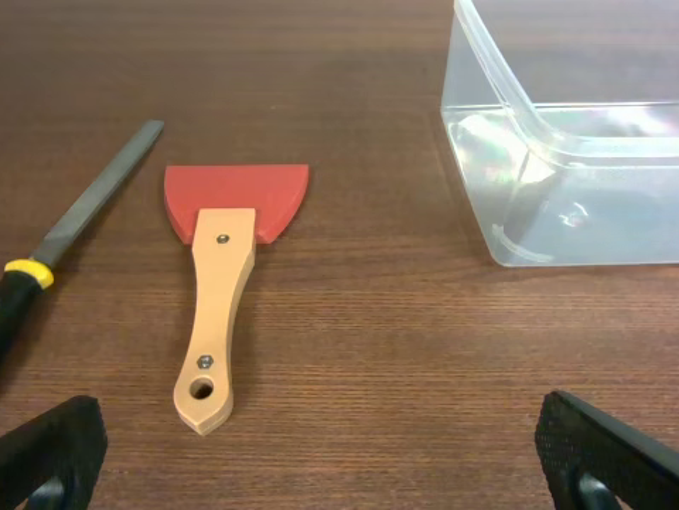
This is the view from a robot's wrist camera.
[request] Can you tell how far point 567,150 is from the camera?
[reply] 19.9 cm.
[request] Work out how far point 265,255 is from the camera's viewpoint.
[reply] 27.0 cm.
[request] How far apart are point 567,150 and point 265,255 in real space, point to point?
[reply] 16.5 cm.
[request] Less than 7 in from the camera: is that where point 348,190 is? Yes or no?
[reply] No.
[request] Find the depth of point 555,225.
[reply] 23.7 cm.
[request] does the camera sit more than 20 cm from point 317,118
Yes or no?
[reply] Yes.
